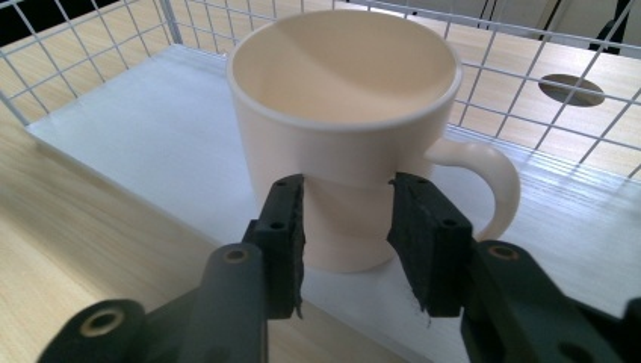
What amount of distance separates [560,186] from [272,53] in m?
0.18

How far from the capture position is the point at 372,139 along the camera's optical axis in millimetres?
88

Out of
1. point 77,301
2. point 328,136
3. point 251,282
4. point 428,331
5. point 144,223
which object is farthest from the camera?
point 144,223

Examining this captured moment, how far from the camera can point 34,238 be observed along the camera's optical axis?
19.6 cm

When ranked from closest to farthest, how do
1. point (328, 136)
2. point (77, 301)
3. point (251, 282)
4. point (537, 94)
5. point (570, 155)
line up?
point (251, 282) < point (328, 136) < point (77, 301) < point (570, 155) < point (537, 94)

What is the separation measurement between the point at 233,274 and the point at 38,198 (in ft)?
0.75

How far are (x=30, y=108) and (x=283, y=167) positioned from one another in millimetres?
307

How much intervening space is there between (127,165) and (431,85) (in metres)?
0.19

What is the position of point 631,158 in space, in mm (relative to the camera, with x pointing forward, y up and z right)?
(227, 17, 217)

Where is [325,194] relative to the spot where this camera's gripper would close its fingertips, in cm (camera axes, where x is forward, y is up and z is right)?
(-0.6, 0.4, -0.7)

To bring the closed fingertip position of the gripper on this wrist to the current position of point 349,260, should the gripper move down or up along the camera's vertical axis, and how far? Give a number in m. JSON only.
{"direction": "down", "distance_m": 0.028}

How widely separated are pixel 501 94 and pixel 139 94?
1.003 feet

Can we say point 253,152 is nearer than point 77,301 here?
Yes

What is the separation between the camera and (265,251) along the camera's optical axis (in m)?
0.07

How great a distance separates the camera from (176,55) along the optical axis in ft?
1.04

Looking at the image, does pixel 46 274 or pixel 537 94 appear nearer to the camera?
pixel 46 274

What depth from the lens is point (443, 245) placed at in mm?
74

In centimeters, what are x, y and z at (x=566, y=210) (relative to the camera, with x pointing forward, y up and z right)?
(18.0, -1.6, 13.6)

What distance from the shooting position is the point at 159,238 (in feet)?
0.64

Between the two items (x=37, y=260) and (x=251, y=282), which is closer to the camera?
(x=251, y=282)

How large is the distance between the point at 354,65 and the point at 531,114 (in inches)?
6.99

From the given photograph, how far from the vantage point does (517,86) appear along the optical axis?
288 mm

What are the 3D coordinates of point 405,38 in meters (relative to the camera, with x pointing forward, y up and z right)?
(0.151, 0.066, 0.040)

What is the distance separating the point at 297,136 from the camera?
0.09 m

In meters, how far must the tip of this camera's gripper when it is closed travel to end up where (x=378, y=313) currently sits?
0.06

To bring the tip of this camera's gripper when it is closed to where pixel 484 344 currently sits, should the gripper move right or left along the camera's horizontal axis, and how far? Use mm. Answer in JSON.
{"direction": "right", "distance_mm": 26}

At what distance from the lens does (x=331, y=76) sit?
17.7 cm
